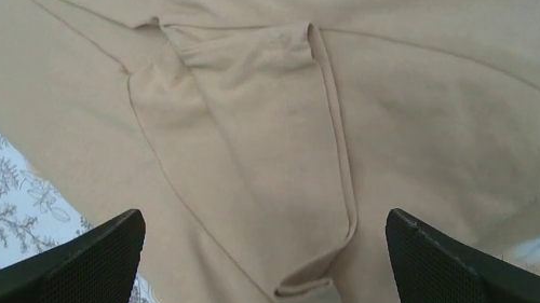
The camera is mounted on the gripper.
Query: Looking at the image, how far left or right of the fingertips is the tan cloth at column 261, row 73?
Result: left by 0.3 cm
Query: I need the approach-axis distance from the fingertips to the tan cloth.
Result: 11.2 cm
